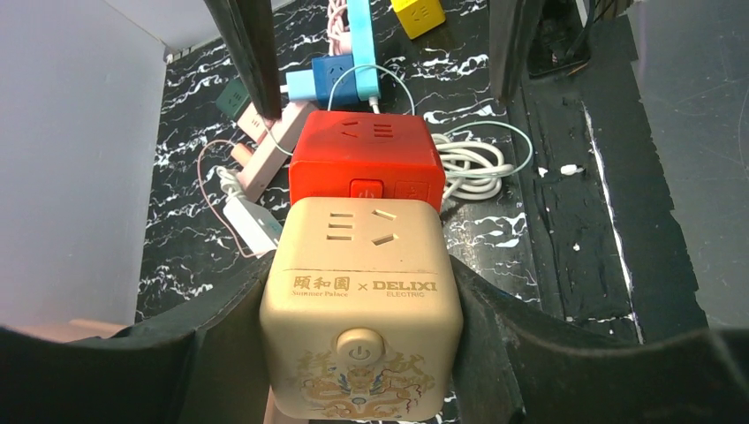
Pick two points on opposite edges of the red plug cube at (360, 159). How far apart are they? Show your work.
Real size ≈ 5.5 cm
Opposite edges: (293, 157), (441, 162)
Size in the image = √((441 − 293)² + (162 − 157)²) = 148 px
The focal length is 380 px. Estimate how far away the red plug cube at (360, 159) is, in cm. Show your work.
Distance from the camera = focal length × real size ÷ size in the image = 380 × 5.5 ÷ 148 = 14.1 cm
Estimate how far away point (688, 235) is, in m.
0.371
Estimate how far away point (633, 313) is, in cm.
37.6
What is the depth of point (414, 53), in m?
0.574
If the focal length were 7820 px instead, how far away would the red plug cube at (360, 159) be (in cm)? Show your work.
Distance from the camera = focal length × real size ÷ size in the image = 7820 × 5.5 ÷ 148 = 290.6 cm
